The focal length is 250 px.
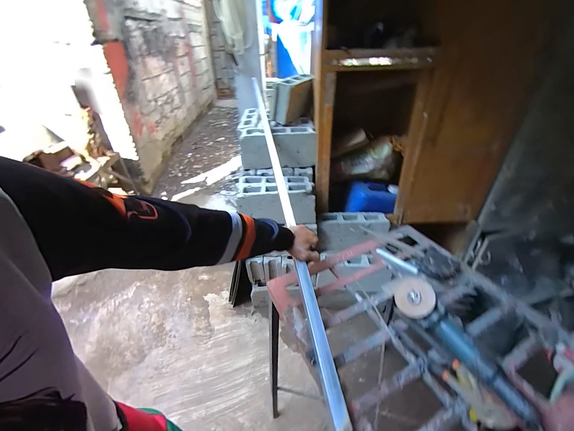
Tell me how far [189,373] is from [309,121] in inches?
60.50

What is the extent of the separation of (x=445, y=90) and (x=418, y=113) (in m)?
0.138

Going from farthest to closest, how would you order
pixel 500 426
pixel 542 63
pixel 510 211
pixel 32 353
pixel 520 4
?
pixel 510 211
pixel 542 63
pixel 520 4
pixel 500 426
pixel 32 353

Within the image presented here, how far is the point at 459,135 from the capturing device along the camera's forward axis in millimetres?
1261

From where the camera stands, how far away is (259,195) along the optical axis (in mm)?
1281

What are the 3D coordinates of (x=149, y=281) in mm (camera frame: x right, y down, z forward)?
(-1019, 490, 1885)

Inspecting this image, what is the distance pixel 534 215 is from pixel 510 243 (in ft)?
0.854

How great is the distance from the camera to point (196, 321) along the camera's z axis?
160.6 cm

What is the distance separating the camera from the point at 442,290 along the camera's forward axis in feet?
2.190

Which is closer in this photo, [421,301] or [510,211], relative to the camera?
[421,301]

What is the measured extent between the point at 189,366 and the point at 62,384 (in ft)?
4.500

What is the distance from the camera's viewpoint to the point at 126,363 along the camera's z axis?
1.402 metres

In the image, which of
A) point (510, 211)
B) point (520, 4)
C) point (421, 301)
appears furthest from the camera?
point (510, 211)

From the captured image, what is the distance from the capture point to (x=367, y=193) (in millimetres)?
1509

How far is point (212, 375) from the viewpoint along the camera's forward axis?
1.342 metres

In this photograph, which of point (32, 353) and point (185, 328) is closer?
point (32, 353)

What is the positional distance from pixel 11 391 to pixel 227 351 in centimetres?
139.6

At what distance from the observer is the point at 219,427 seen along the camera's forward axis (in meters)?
1.153

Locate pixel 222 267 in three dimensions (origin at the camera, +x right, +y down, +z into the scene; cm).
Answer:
(-49.8, 40.0, 195.6)

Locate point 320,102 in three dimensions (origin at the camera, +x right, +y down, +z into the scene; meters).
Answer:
(0.168, -0.572, 1.286)

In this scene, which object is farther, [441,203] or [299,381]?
[441,203]

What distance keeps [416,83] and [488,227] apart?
3.127 ft

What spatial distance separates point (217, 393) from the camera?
4.187 ft
